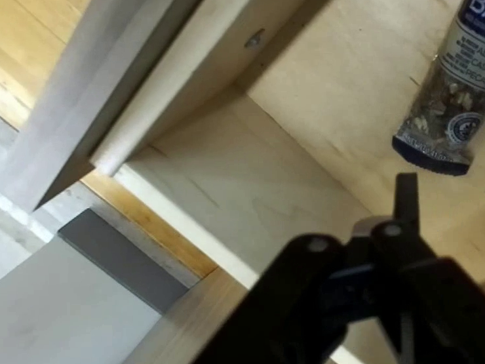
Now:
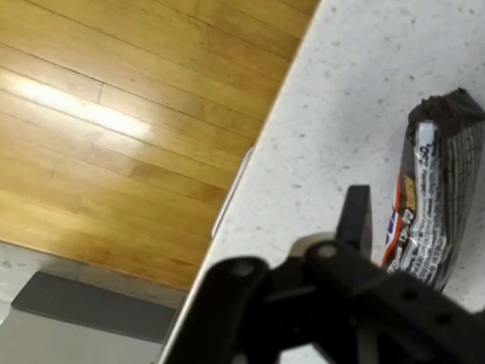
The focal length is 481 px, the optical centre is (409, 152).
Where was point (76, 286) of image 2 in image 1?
[113, 233]
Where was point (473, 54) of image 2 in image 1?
out of view
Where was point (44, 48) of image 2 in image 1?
hidden
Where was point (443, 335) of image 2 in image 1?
on the gripper
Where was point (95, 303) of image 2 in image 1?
[122, 254]
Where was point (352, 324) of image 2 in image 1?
on the gripper
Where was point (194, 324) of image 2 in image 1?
on the gripper
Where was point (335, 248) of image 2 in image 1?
on the gripper
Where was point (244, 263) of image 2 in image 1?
on the gripper
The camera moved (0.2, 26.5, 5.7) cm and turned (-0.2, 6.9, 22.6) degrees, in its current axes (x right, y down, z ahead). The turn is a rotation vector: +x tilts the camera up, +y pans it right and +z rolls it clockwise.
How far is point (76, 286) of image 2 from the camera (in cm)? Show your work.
Same point in image 1: (113, 233)
Lens distortion: small
With the camera's turn undone = (113, 233) rotated by (0.2, -6.9, -22.6) degrees = (88, 366)
Shift in y = 366 − 286 = 80 px
Pixels from centre = 366 − 152 = 214 px
Depth = (focal length × move down − pixels from centre × move ahead) ÷ shift = (481 × 26.5 − 214 × 5.7) ÷ 80 = (12746.5 − 1219.8) ÷ 80 = 11526.7 ÷ 80 = 144.1 cm
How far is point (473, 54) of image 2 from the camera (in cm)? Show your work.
Same point in image 1: out of view, so can't triangulate
Depth by eye ≈ 18.3 cm
